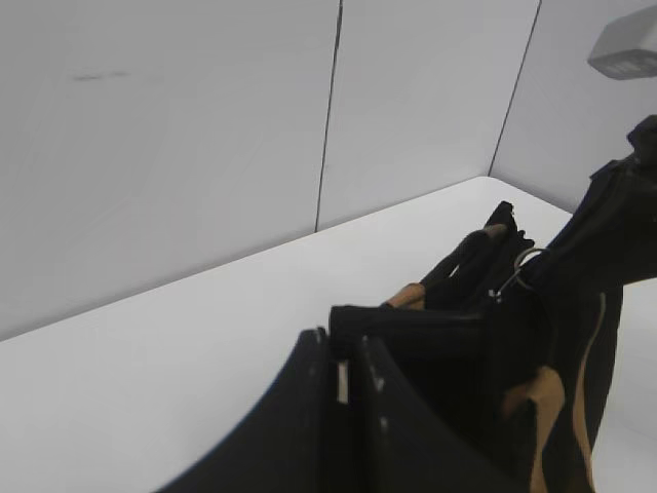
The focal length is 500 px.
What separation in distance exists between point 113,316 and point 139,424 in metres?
0.144

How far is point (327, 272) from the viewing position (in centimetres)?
59.9

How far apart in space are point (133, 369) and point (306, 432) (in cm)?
43.0

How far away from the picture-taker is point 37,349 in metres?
0.472

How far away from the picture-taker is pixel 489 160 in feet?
2.846

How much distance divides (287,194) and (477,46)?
34.7 cm

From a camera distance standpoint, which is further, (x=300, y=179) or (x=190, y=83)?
(x=300, y=179)

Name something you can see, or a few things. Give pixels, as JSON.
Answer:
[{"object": "strap", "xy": [548, 411]}]

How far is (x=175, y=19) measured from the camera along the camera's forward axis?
440 mm

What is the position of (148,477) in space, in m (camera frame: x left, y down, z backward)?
(0.131, 0.180, -0.370)

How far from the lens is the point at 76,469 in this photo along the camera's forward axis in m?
0.372

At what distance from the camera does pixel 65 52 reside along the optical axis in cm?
40.2

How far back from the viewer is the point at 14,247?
44.9 centimetres

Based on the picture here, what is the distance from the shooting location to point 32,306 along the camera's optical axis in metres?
0.482

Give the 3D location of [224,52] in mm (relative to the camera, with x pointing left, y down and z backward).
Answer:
(99, -167, -480)

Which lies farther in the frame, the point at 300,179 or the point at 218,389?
the point at 300,179

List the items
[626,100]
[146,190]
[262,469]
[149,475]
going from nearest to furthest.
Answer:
[262,469] → [149,475] → [146,190] → [626,100]

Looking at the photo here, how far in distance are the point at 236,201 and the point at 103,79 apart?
19.3 centimetres
